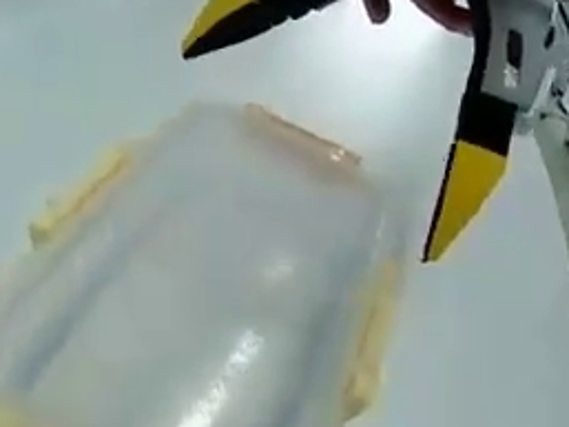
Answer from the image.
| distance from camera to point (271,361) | 21 centimetres |
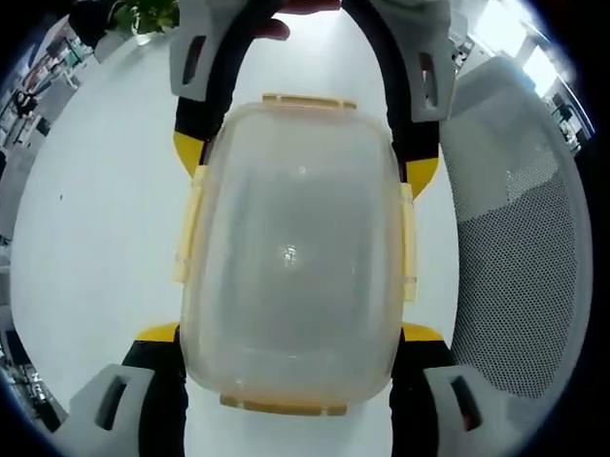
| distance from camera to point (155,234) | 16 centimetres |
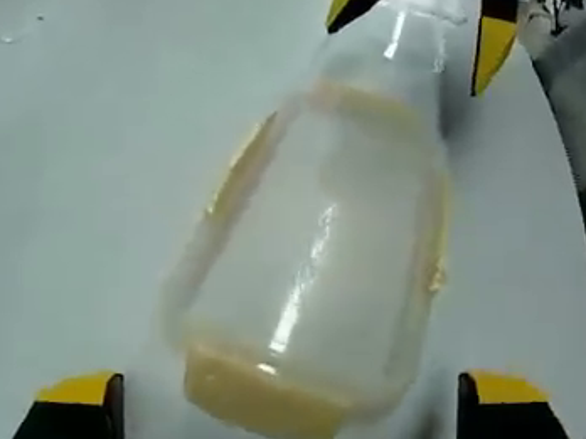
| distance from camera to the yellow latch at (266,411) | 13 centimetres |
